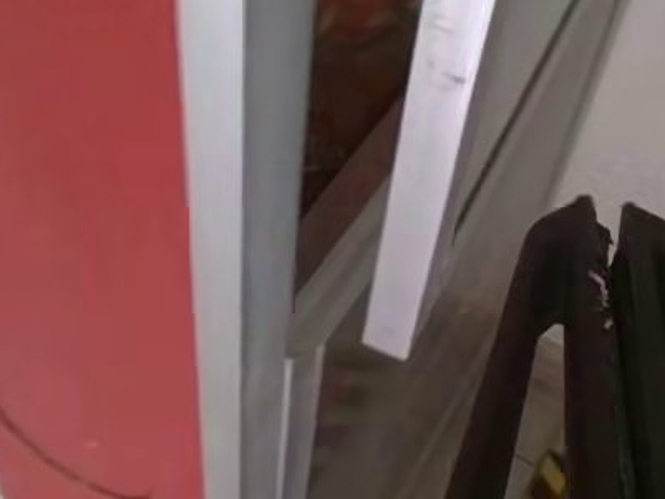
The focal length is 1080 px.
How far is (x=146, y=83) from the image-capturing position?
363 mm

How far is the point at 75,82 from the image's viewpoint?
380 millimetres

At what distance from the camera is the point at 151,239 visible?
428 mm

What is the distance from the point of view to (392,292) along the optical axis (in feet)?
1.51

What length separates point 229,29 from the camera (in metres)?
0.32

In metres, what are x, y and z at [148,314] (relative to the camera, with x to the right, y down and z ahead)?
(-0.076, 0.027, 0.473)

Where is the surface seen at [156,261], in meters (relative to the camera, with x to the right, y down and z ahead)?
(-0.067, 0.004, 0.439)

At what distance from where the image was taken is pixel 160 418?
0.54 meters

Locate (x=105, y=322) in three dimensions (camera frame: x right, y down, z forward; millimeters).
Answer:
(-98, 32, 496)

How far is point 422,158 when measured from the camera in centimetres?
39.3

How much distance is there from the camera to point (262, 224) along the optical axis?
0.41m

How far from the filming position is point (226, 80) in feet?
1.12
